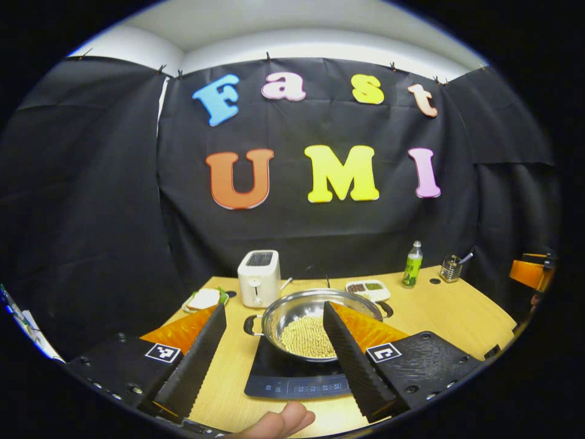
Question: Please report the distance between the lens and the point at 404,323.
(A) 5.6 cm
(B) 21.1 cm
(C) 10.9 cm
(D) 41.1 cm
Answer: (D) 41.1 cm

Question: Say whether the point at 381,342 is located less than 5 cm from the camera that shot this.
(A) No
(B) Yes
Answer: (A) No

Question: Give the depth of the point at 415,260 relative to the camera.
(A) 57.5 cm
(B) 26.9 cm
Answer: (A) 57.5 cm

